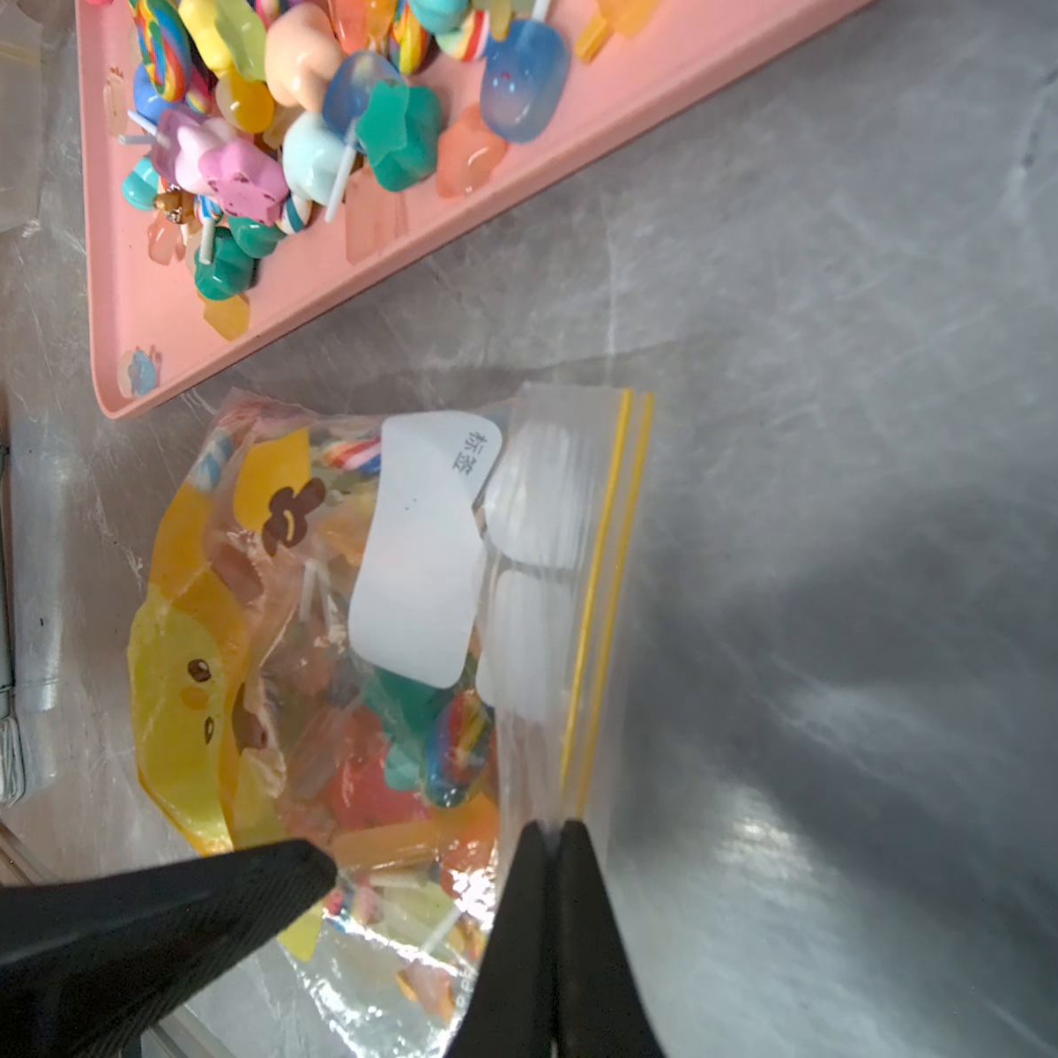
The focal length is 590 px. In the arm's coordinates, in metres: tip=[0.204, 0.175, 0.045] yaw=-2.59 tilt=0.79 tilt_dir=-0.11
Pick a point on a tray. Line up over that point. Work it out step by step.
Tray: at (699, 46)
Going straight down, the gripper lands at: (666, 777)
Error right in the image ≈ 0.008 m
Error up in the image ≈ 0.134 m
Image right, in the arm's axes = (cos(yaw), sin(yaw)) = (cos(-2.59), sin(-2.59)) = (-0.852, -0.524)
Image up, in the arm's axes = (-sin(yaw), cos(yaw)) = (0.524, -0.852)
Move = error right * image right + error up * image up = 0.008 * (-0.852, -0.524) + 0.134 * (0.524, -0.852) = (0.063, -0.118) m
New position = tip + move = (0.204, 0.175) + (0.063, -0.118) = (0.267, 0.057) m
Distance to move = sqrt(0.063^2 + (-0.118)^2) = 0.134 m
Lined up already (within 0.02 m)? 0.134 >= 0.02, so no
